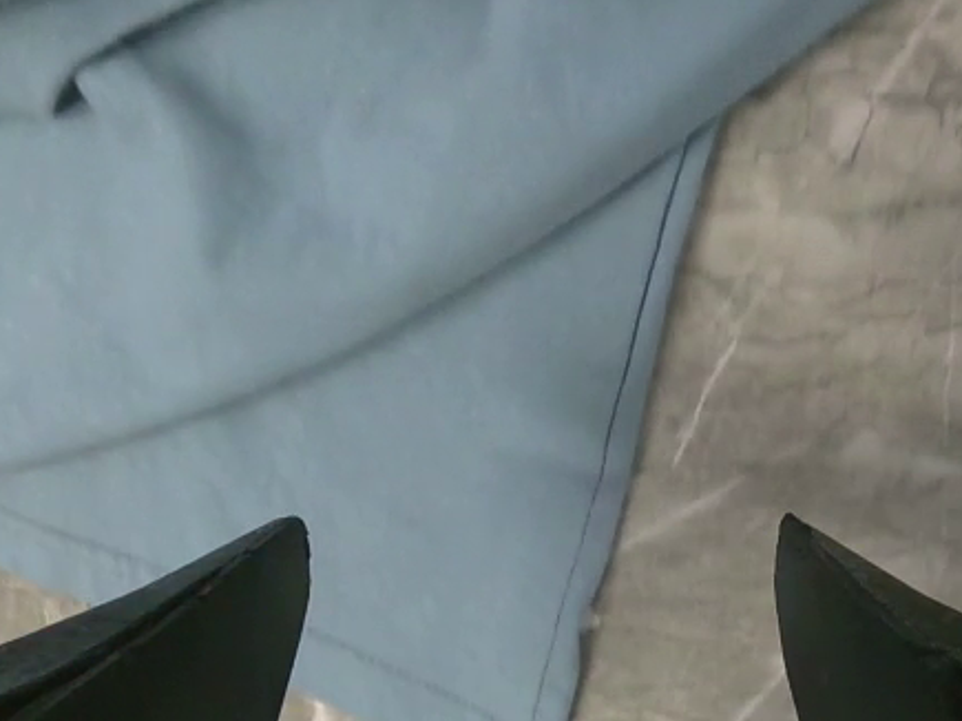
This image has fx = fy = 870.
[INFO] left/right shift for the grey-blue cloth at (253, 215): left by 6.9 centimeters
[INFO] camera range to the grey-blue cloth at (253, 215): 20.1 centimeters
